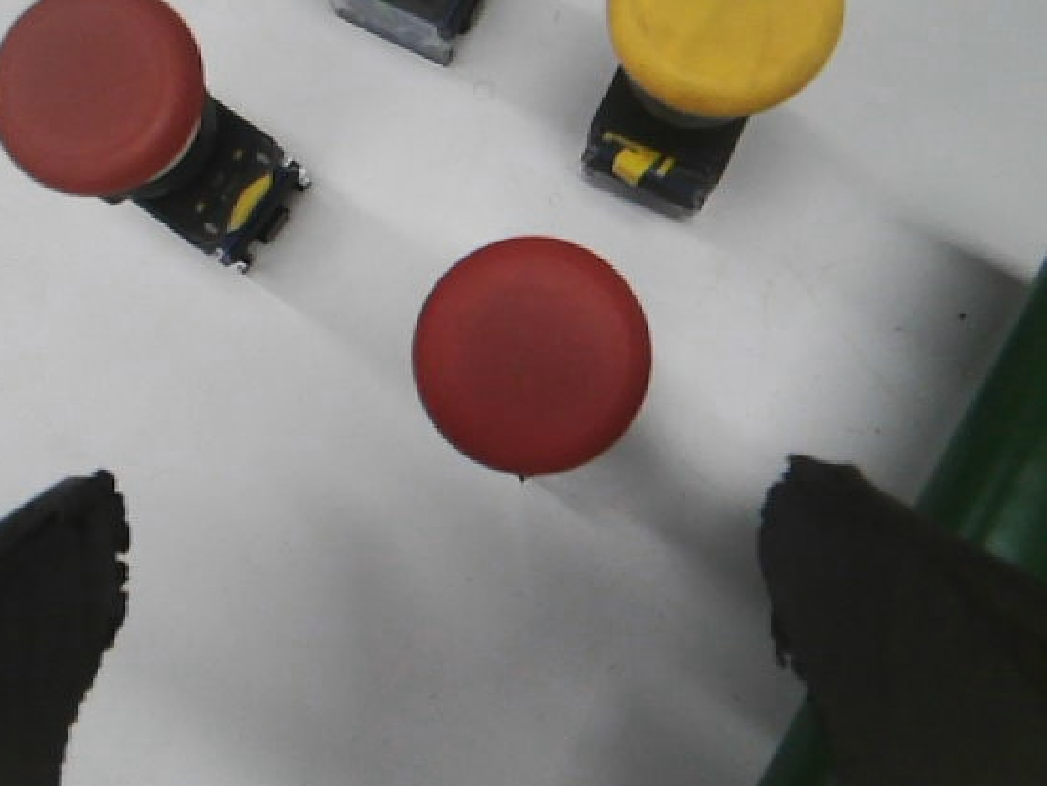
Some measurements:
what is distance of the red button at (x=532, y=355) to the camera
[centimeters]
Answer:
Approximately 14.7 centimeters.
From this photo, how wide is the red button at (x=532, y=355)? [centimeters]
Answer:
Approximately 3.8 centimeters.
